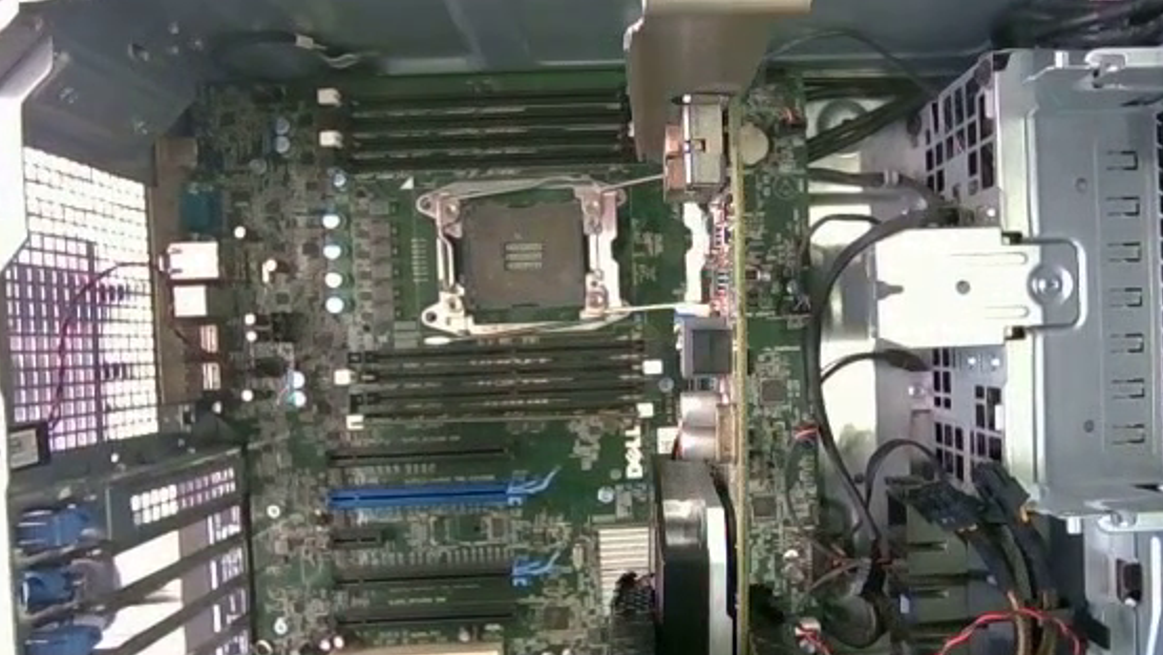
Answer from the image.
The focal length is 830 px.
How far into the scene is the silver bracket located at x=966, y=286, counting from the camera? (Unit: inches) approximately 13.3 in
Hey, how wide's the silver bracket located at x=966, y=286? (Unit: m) approximately 0.048 m
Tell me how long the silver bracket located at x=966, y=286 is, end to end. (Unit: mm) approximately 79 mm
